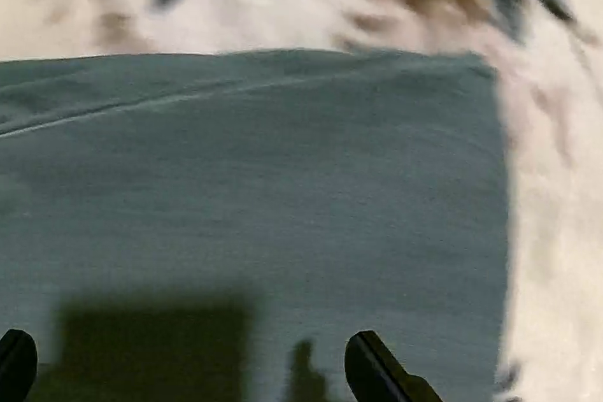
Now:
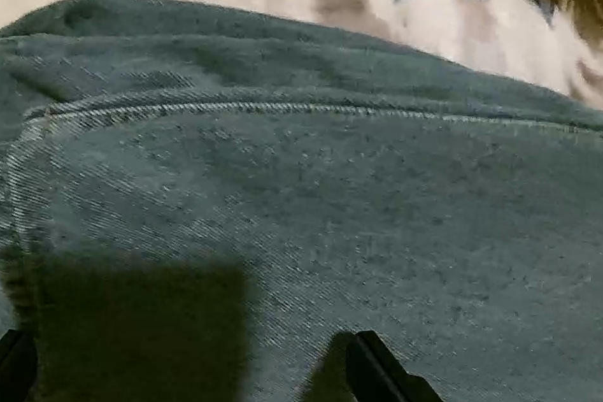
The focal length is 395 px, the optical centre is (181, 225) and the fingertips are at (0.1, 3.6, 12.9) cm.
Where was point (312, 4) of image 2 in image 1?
[93, 41]
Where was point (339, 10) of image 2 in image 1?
[111, 40]
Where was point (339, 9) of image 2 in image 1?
[111, 39]
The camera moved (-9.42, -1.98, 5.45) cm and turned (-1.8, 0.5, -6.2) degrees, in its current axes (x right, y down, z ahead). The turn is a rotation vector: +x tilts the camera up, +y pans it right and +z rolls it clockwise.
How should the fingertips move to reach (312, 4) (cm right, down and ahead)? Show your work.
Same point in image 1: (93, 41)
Lens distortion: too large to triangulate
Depth ≈ 13.8 cm
Right of the camera ≈ 5.4 cm
Down from the camera ≈ -9.1 cm
From the fingertips = (right, down, depth) − fingertips = (5.4, -9.1, 13.8) − (0.1, 3.6, 12.9) = (5.3, -12.7, 0.9) cm
Would the fingertips close on that exact spot? no
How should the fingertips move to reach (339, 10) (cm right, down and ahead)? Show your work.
Same point in image 1: (111, 40)
Lens distortion: too large to triangulate
Depth ≈ 13.5 cm
Right of the camera ≈ 6.5 cm
Down from the camera ≈ -8.9 cm
From the fingertips = (right, down, depth) − fingertips = (6.5, -8.9, 13.5) − (0.1, 3.6, 12.9) = (6.4, -12.5, 0.6) cm
Would the fingertips close on that exact spot? no
